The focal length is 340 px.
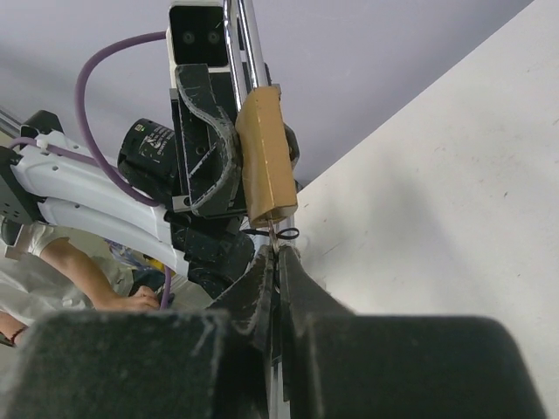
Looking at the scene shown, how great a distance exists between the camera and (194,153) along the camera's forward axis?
21.4cm

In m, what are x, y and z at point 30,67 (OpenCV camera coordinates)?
(-0.449, -0.258, 0.602)

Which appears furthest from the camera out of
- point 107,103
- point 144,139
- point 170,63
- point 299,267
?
point 107,103

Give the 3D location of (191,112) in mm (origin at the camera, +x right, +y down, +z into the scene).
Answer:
(-57, -64, 218)

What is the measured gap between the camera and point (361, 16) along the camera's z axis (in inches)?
21.68

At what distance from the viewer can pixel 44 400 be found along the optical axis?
29 mm

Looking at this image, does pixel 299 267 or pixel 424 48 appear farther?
pixel 424 48

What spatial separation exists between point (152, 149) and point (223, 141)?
0.561ft

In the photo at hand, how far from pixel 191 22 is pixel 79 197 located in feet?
0.766

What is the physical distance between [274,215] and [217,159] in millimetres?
68

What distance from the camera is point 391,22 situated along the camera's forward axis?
0.555 meters

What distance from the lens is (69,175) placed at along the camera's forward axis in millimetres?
351

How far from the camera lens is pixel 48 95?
0.633 m

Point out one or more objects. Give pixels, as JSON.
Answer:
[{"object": "key", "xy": [273, 236]}]

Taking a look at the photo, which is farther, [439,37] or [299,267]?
[439,37]

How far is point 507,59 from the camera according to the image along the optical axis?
1.446 feet

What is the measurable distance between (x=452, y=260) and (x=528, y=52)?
29.9 cm

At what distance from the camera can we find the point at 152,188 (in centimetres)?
31.3
